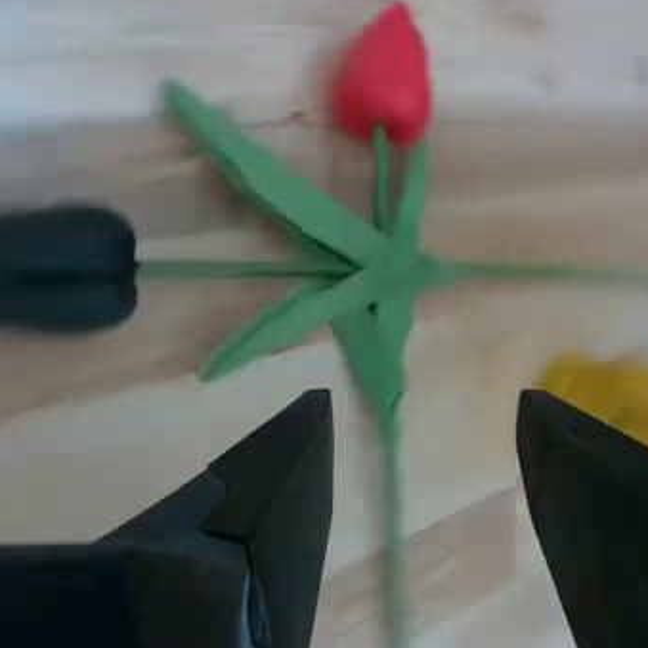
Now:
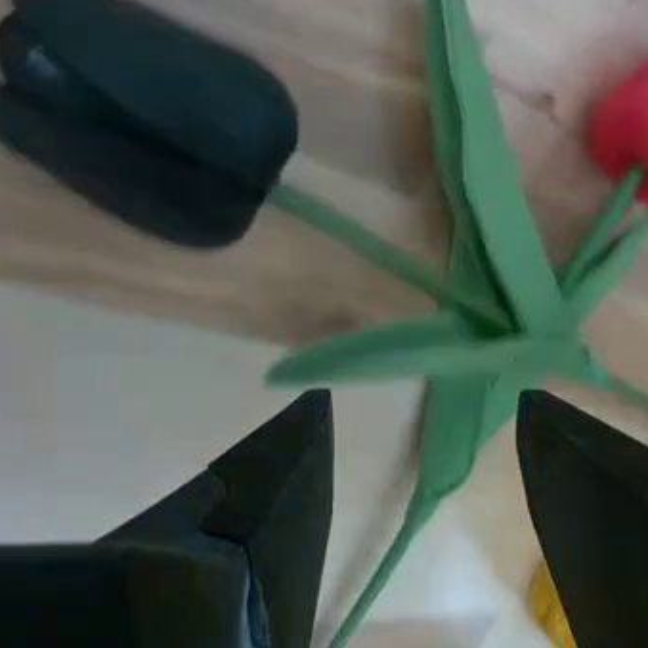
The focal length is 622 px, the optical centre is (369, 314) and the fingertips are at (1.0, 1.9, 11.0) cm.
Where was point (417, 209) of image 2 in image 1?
[256, 230]
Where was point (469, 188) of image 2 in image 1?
[270, 203]
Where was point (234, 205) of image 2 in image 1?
[111, 284]
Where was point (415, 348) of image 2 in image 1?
[289, 311]
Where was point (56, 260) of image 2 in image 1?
[43, 383]
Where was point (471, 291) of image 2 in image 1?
[317, 261]
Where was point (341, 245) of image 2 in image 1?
[209, 279]
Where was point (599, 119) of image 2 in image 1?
[338, 109]
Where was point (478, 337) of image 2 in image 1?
[332, 283]
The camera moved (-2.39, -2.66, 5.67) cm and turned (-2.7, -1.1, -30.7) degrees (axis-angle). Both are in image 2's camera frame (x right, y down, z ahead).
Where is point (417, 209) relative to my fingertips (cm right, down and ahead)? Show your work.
In image 1: (256, 230)
Lens distortion: small
With the camera's turn undone = (256, 230) rotated by (2.7, 1.1, 30.7) degrees = (333, 158)
Parallax in x = 333 - 417 = -84 px
Pixels from centre = 333 - 369 = -36 px
Depth = (focal length × move right - pixels from centre × move ahead) / parallax = (622 × (-2.39) - (-36) × 5.67) / (-84) = (-1486.58 - (-204.12)) / (-84) = -1282.46 / (-84) = 15.3 cm
Right of the camera = (x - centre x) × depth / focal length = (417 - 369) × 15.3 / 622 = 1.2 cm
Down from the camera = (y - centre y) × depth / focal length = (209 - 314) × 15.3 / 622 = -2.6 cm
Offset = (right, down, depth) - fingertips = (1.2, -2.6, 15.3) - (1.0, 1.9, 11.0) = (0.2, -4.5, 4.3) cm
Would the fingertips close on that exact spot? no
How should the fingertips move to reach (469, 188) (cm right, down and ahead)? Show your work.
In image 1: (270, 203)
Lens distortion: small
With the camera's turn undone = (270, 203) rotated by (2.7, 1.1, 30.7) degrees = (359, 142)
Parallax in x = 359 - 469 = -110 px
Pixels from centre = 359 - 369 = -10 px
Depth = (focal length × move right - pixels from centre × move ahead) / parallax = (622 × (-2.39) - (-10) × 5.67) / (-110) = (-1486.58 - (-56.7)) / (-110) = -1429.88 / (-110) = 13.0 cm
Right of the camera = (x - centre x) × depth / focal length = (469 - 369) × 13.0 / 622 = 2.1 cm
Down from the camera = (y - centre y) × depth / focal length = (188 - 314) × 13.0 / 622 = -2.6 cm
Offset = (right, down, depth) - fingertips = (2.1, -2.6, 13.0) - (1.0, 1.9, 11.0) = (1.1, -4.5, 2.0) cm
Would the fingertips close on that exact spot? no
